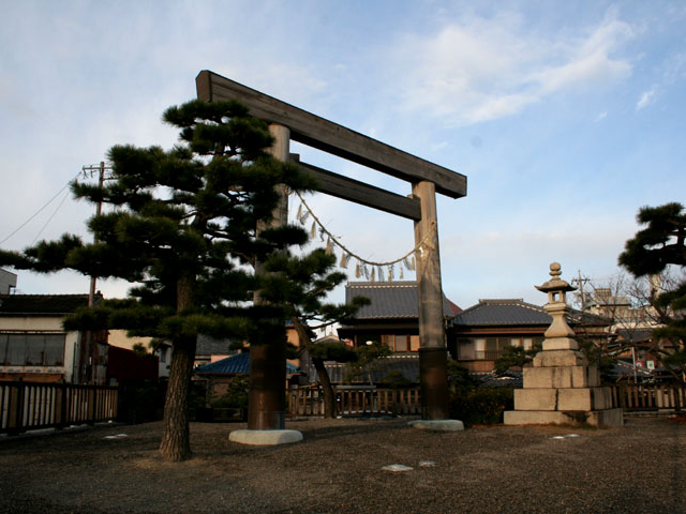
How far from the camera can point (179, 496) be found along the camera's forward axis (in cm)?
417

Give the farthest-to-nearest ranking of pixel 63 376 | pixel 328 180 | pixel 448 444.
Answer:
pixel 63 376
pixel 328 180
pixel 448 444

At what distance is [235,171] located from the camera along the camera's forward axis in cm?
571

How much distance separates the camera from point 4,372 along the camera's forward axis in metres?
19.7

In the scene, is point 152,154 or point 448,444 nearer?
point 152,154

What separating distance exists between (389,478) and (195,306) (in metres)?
2.58

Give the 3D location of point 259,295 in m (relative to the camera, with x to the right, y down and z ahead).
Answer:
(-0.95, 0.44, 6.26)

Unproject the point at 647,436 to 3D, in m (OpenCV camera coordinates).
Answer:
(4.61, 2.71, 8.35)

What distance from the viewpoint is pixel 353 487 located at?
4502mm

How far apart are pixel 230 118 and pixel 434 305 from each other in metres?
5.53

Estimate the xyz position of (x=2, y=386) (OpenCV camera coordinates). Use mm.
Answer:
(-5021, 1905, 7974)

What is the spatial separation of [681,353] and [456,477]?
274 inches

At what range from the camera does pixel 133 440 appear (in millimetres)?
7423

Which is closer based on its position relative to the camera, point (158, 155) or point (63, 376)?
point (158, 155)

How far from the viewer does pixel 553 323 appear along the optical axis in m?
11.2

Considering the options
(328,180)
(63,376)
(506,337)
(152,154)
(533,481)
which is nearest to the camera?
(533,481)

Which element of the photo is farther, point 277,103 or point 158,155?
point 277,103

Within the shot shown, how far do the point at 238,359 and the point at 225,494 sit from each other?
15.4m

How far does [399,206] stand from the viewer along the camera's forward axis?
33.7 feet

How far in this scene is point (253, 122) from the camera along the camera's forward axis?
617 cm

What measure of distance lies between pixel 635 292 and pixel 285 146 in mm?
19143

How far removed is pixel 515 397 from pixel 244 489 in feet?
24.9

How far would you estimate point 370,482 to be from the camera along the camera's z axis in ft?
15.5
